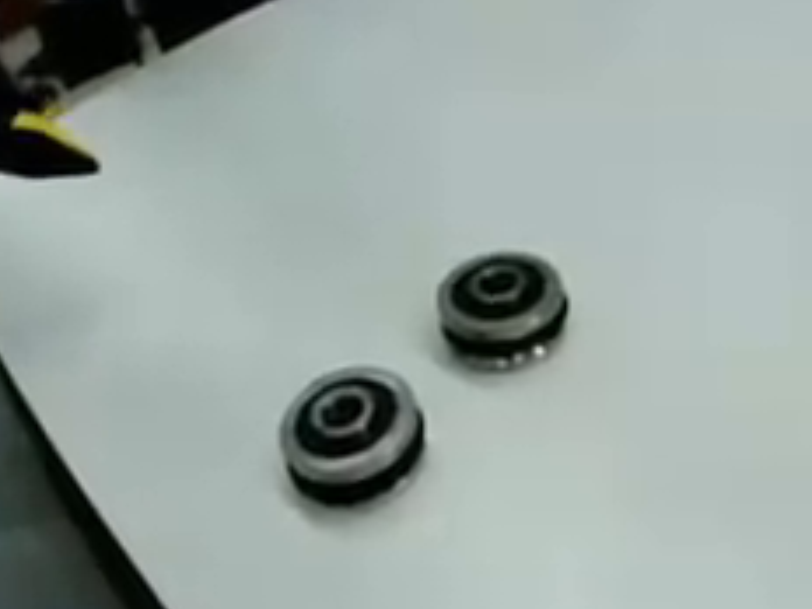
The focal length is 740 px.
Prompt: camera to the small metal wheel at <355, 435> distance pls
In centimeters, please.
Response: 21.0 cm.

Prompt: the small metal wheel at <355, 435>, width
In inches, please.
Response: 1.7 in.

